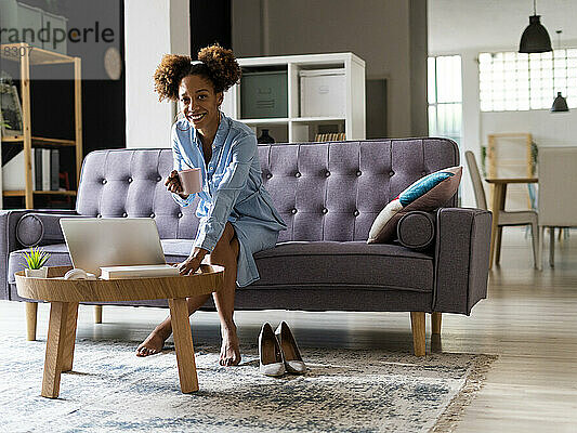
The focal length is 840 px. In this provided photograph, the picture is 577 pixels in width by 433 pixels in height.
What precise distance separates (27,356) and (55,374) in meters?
0.70

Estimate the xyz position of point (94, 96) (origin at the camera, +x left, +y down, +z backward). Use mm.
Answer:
(1610, -994, -6983)

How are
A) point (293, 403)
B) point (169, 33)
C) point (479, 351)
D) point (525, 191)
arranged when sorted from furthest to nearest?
point (525, 191)
point (169, 33)
point (479, 351)
point (293, 403)

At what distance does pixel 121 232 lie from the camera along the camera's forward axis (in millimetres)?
2679

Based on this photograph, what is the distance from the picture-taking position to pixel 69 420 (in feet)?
7.27

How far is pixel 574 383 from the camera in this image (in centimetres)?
262

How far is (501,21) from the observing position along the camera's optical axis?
11.2 meters

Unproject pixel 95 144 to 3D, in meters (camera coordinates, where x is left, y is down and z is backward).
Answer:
(1.60, -0.60, -6.97)

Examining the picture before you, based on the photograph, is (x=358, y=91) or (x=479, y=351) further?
(x=358, y=91)

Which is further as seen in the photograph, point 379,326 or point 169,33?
point 169,33

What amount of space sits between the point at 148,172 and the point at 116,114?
3149 mm

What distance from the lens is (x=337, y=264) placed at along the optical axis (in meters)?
3.10

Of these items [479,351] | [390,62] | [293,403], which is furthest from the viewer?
[390,62]

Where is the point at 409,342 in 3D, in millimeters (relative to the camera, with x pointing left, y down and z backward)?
(-485, 505, -3375)

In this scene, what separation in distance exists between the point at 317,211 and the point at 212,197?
788 mm

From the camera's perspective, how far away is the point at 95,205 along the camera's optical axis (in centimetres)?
405

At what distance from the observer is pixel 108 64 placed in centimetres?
699

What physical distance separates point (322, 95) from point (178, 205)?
2.01 m

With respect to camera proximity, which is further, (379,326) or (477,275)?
(379,326)

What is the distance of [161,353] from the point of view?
312 centimetres

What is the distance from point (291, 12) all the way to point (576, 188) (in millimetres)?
2715

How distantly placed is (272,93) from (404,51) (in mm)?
1574

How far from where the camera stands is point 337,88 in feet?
18.3
